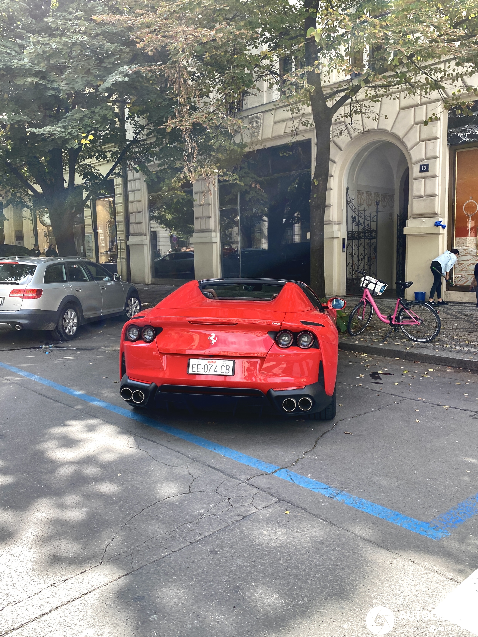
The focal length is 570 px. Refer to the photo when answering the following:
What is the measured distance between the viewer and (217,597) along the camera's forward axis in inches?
101

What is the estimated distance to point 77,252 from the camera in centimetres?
2786

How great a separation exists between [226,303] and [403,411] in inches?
80.6

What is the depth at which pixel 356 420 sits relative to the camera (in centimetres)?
531

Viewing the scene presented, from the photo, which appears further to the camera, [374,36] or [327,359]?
[374,36]

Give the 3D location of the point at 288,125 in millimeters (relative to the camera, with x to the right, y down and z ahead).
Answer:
(1485, -5789, 17219)

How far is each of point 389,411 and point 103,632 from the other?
3.89 metres

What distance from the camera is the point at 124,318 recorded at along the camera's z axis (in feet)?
42.3

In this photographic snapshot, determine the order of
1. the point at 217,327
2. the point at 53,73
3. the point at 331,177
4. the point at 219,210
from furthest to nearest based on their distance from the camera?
the point at 219,210 > the point at 331,177 > the point at 53,73 > the point at 217,327

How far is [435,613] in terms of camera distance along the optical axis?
246 centimetres

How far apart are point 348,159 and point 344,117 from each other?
2.75 m

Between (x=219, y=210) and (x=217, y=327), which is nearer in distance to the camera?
(x=217, y=327)

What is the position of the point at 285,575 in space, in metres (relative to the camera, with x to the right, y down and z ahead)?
(0.22, 1.23, 2.75)

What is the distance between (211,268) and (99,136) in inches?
250

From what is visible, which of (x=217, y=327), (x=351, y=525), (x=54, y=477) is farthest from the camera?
(x=217, y=327)

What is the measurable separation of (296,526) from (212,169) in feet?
30.7

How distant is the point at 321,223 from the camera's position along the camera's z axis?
10.7 meters

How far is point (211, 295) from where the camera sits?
586 centimetres

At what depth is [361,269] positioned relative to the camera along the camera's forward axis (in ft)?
56.0

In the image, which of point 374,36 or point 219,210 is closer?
point 374,36

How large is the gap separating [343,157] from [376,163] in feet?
5.44

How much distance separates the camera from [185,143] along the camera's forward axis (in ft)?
45.0

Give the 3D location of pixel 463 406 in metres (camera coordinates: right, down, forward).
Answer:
(2.29, 0.90, 5.84)
